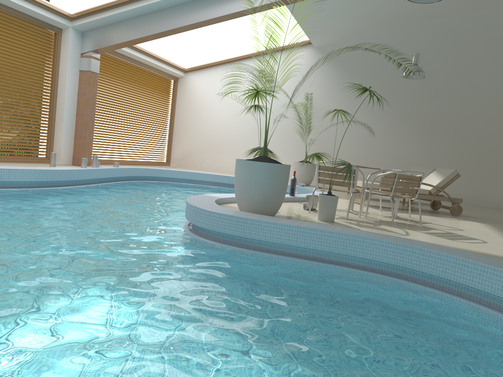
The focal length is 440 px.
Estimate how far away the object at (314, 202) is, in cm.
646.0
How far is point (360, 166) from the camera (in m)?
6.569
